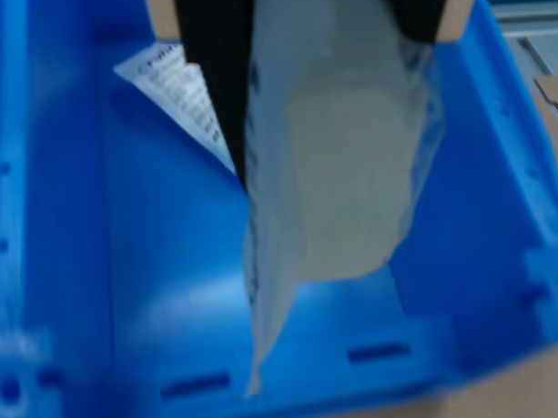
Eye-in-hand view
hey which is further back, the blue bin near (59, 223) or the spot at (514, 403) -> the spot at (514, 403)
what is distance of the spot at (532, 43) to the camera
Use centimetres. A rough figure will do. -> 39 centimetres
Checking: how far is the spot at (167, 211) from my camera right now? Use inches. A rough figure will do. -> 10 inches
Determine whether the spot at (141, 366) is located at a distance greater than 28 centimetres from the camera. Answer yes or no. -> no
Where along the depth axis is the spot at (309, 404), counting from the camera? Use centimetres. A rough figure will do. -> 18 centimetres
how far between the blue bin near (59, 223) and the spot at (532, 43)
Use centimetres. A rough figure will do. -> 35 centimetres
